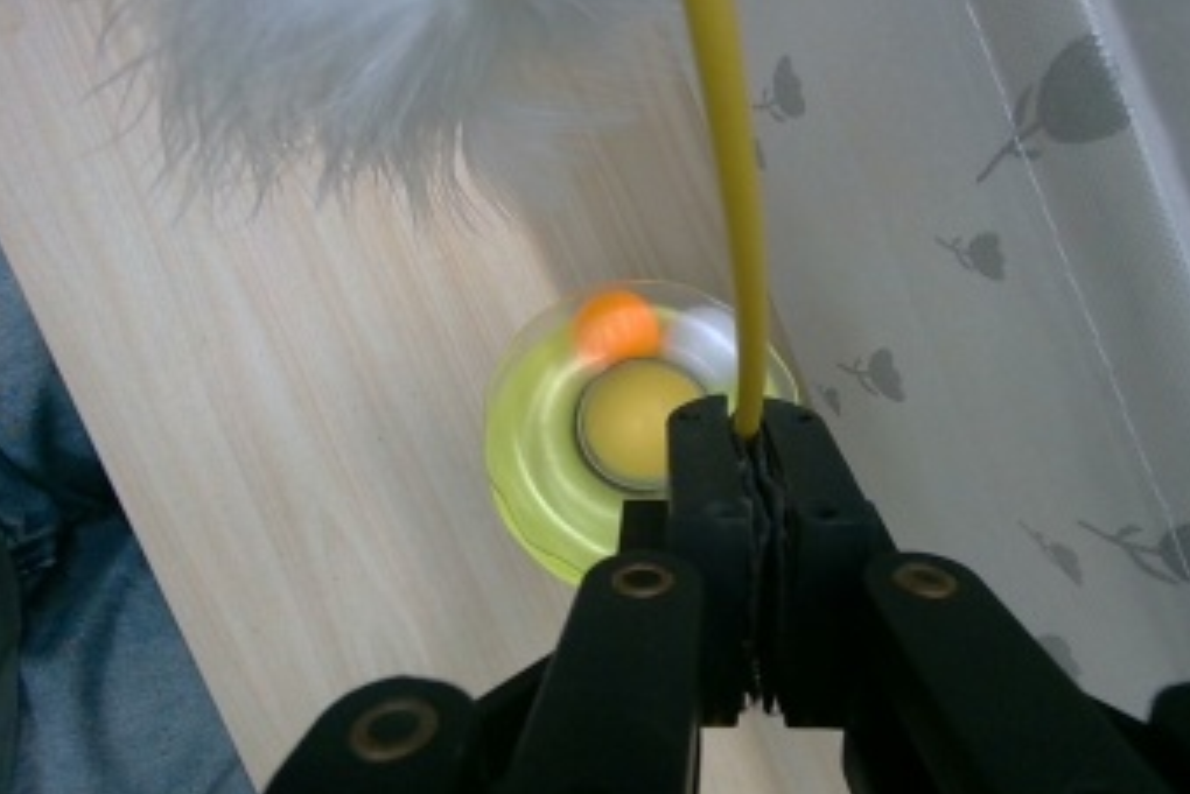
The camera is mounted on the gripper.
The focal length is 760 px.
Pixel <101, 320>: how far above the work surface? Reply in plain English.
Its height is 0.0 centimeters.
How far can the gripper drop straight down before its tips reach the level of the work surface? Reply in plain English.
The drop is 20.4 centimeters.
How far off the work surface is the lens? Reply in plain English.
It's 31.4 centimeters up.
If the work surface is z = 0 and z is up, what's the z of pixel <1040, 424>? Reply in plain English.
It's 14.8 centimeters up.
